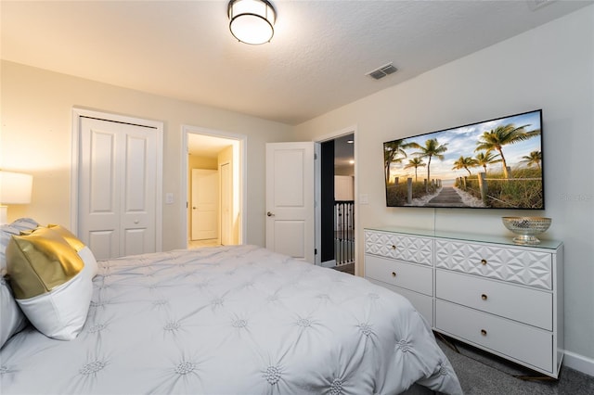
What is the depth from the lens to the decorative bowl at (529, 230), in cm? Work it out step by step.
Edges: (502, 222), (551, 222)
True size across the view ≈ 35.1 cm
Size in the image = 551 - 502 = 49 px
Focal length ≈ 250 px
Distance = focal length · true size / size in the image = 250 · 35.1 / 49 = 179.1 cm
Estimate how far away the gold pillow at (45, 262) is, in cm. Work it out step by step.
Edges: (6, 261), (83, 261)
True size across the view ≈ 27.9 cm
Size in the image = 83 - 6 = 77 px
Distance = focal length · true size / size in the image = 250 · 27.9 / 77 = 90.6 cm
